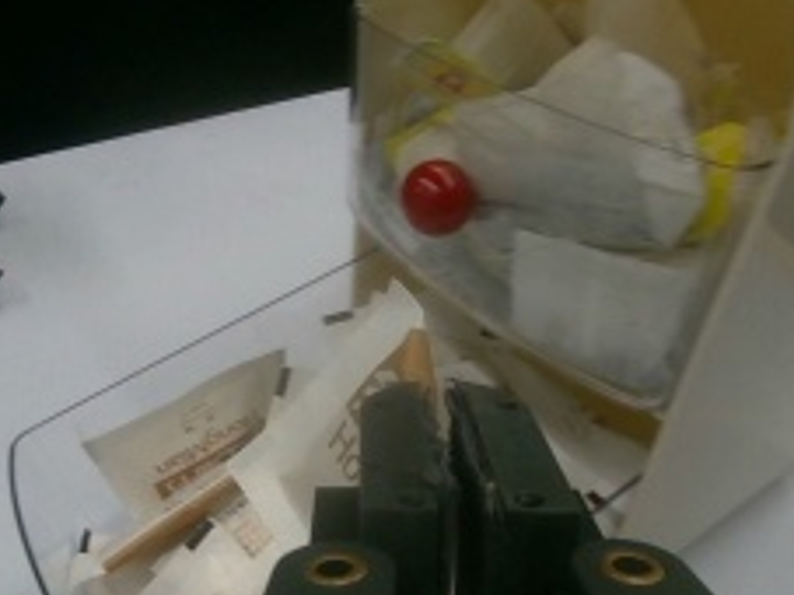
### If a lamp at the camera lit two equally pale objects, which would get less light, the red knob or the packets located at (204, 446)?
the packets

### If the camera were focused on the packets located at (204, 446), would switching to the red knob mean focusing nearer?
yes

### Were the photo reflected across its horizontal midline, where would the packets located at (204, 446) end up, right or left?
left

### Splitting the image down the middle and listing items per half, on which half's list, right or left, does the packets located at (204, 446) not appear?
right

